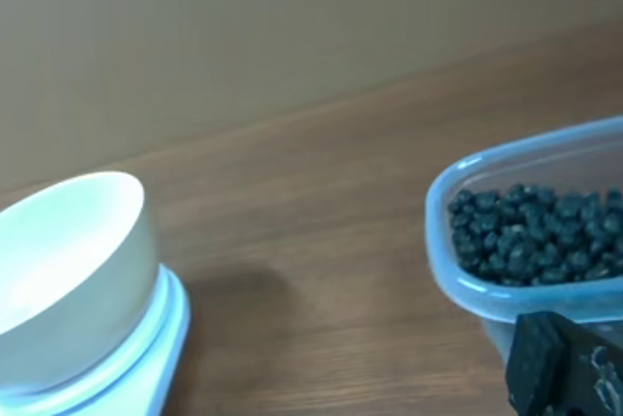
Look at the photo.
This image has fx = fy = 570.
If the end effector should aim straight at the white scale near (152, 348), what in-plane move is needed in meters? Tell me briefly.

0.06 m left and 0.20 m down.

Relative to where the hand is now, is the white bowl near (35, 270) left or right? Tell me briefly.

My answer: left.

How far forward of the tool tip is the white bowl near (35, 270), along the tool axis in meters? Tell me briefly.

The white bowl near (35, 270): 0.27 m.

How far away from the viewer does the white scale near (152, 348) sit in meters? Tell me briefly.

Maybe 0.35 m.

